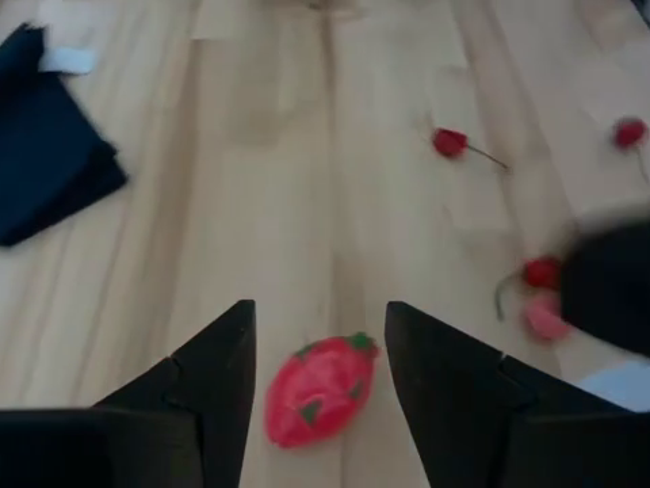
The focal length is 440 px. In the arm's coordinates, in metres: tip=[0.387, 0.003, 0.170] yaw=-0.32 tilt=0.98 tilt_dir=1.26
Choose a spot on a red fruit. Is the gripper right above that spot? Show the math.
Red fruit: at (320, 391)
Where the gripper would land: (304, 460)
Gap right in the image: about 0.007 m
Gap up in the image: about 0.024 m
Image right, in the arm's axes = (cos(yaw), sin(yaw)) = (cos(-0.32), sin(-0.32)) = (0.949, -0.315)
Image up, in the arm's axes = (-sin(yaw), cos(yaw)) = (0.315, 0.949)
Move = gap right * image right + gap up * image up = 0.007 * (0.949, -0.315) + 0.024 * (0.315, 0.949) = (0.014, 0.021) m
Target = tip + move = (0.387, 0.003) + (0.014, 0.021) = (0.401, 0.024) m
Length of the move = sqrt(0.014^2 + 0.021^2) = 0.025 m
Lined up (within 0.02 m)? 0.025 >= 0.02, so no
